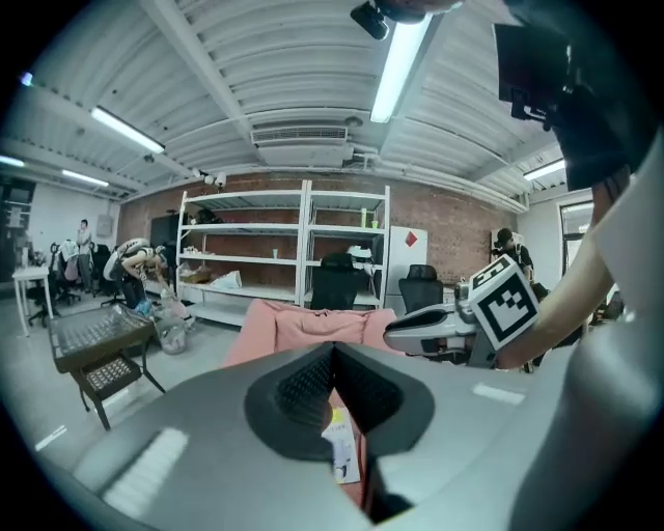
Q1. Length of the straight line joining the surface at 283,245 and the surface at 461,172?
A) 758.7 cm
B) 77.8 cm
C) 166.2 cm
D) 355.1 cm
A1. D)

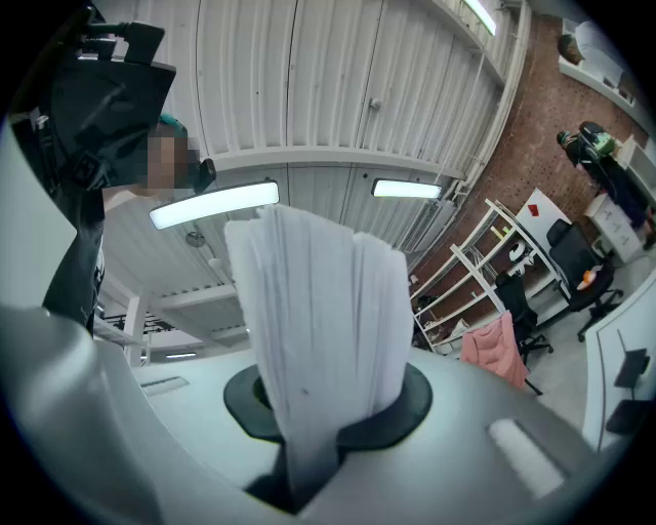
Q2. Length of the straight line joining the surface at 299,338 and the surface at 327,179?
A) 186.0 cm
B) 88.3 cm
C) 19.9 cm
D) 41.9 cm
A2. A)

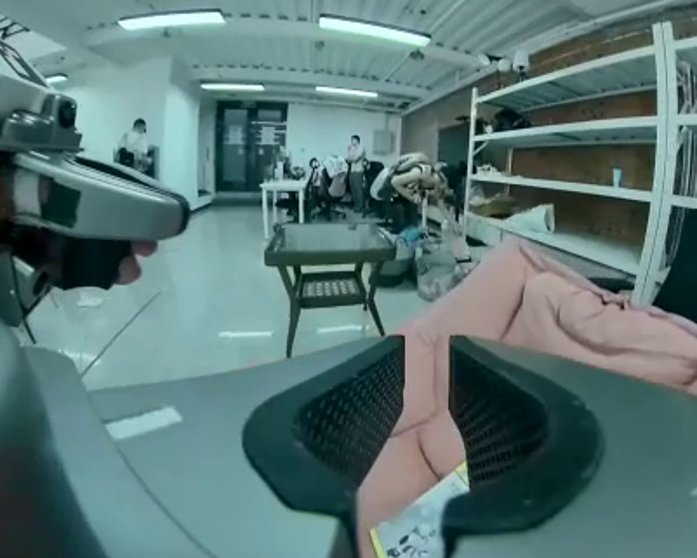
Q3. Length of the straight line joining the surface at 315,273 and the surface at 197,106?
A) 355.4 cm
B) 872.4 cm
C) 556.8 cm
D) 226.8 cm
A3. C)

